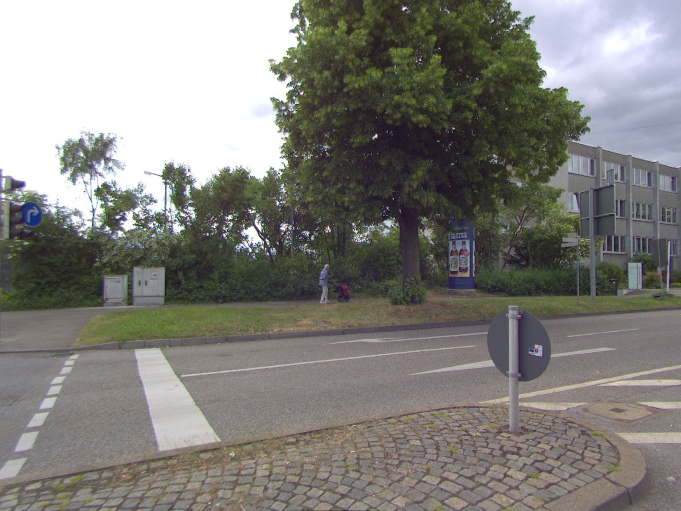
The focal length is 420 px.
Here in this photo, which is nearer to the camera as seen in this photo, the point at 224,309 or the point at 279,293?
the point at 224,309

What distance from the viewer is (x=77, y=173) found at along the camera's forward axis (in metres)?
16.4

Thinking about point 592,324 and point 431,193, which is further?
point 431,193

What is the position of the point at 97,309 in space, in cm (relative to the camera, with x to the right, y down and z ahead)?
(-687, 146, 1183)

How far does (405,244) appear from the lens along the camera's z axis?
15.2 metres

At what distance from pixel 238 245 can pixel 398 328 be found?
11.8m

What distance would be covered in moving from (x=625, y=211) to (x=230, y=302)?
135 ft

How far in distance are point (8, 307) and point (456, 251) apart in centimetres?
1874

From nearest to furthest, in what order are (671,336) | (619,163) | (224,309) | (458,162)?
(671,336) < (224,309) < (458,162) < (619,163)

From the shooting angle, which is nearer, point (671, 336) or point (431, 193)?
point (671, 336)

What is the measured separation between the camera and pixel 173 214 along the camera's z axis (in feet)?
58.8

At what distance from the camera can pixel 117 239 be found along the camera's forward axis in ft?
53.3

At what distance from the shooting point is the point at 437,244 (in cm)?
2929

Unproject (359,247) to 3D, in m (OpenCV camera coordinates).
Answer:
(1.03, -0.43, 22.63)

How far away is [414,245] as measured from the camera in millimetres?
15359

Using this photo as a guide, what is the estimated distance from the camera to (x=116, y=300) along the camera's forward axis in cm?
1332

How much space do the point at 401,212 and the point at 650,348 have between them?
914cm

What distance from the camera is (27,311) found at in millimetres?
11876

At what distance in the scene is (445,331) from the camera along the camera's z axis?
31.3 feet

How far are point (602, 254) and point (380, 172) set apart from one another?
3373 cm

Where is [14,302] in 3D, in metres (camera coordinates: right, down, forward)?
(-10.70, 1.51, 13.73)

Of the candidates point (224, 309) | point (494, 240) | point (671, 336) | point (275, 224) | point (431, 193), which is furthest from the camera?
point (494, 240)

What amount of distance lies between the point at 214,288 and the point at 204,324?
305 inches
